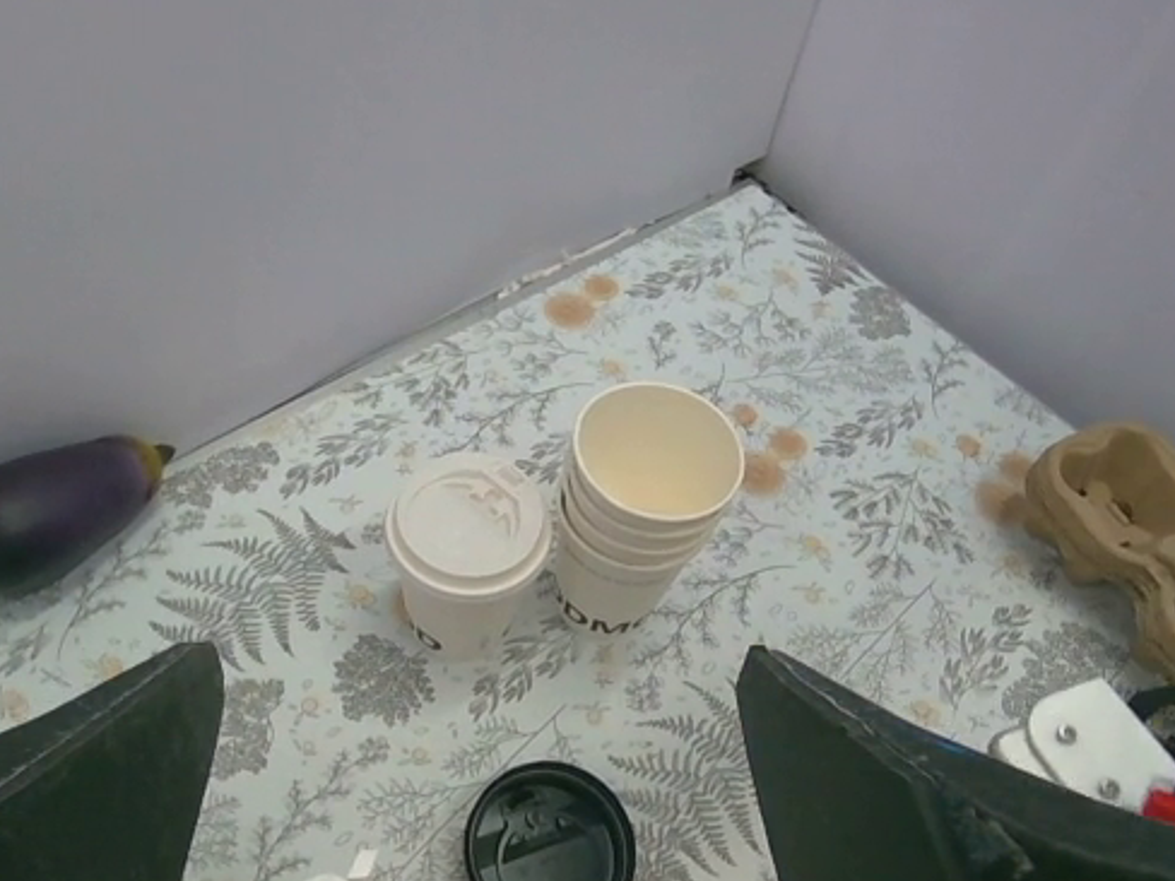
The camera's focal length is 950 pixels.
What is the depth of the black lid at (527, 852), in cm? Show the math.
Physical size ≈ 9.0 cm
Opposite edges: (465, 852), (634, 852)
Size in the image = 634 − 465 = 169 px
Distance from the camera = focal length × physical size / size in the image = 950 × 9.0 / 169 = 50.6 cm
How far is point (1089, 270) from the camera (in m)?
0.705
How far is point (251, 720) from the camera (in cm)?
55.4
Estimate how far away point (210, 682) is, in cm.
14.8
